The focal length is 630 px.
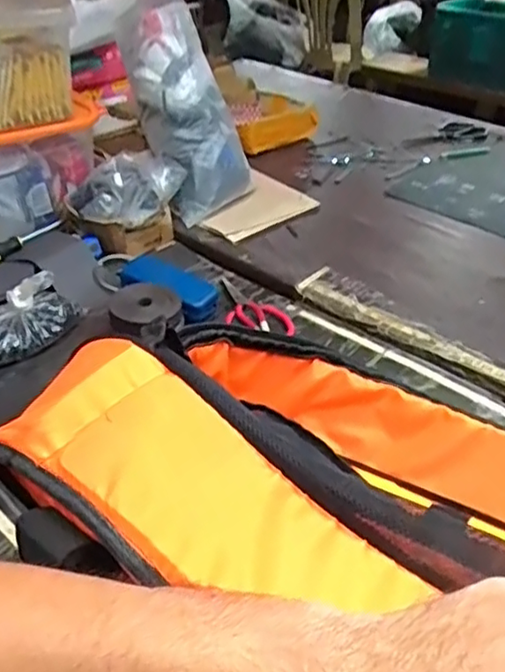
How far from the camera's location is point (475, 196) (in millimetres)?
1234

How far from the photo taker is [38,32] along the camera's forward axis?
2.832 ft

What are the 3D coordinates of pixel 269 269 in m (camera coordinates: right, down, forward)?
(0.026, -0.106, 1.000)

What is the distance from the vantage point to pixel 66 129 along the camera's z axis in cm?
104.0

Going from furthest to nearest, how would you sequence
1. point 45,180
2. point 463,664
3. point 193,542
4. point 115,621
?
point 45,180 → point 193,542 → point 115,621 → point 463,664

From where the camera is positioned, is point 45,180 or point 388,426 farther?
point 45,180

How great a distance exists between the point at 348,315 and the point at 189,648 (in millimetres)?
709

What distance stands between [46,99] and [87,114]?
10.4 centimetres

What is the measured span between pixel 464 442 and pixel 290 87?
1.179 meters

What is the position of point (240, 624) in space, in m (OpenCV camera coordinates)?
(-0.005, 0.121, 0.266)

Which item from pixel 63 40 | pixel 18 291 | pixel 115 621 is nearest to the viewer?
pixel 115 621

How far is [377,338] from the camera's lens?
2.949 feet

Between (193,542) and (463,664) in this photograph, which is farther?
(193,542)

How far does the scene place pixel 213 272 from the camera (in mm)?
1059

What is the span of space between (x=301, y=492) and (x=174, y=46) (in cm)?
90.4

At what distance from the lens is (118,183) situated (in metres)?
0.994

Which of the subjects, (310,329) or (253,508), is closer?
(253,508)

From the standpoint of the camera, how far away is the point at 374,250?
108.4 centimetres

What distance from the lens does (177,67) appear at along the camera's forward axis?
1059 millimetres

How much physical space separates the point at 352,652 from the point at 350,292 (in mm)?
744

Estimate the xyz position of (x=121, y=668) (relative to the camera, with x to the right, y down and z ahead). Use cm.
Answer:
(-5.3, 13.4, 25.5)

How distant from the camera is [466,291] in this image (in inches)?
39.69

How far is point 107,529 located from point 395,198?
103.9cm
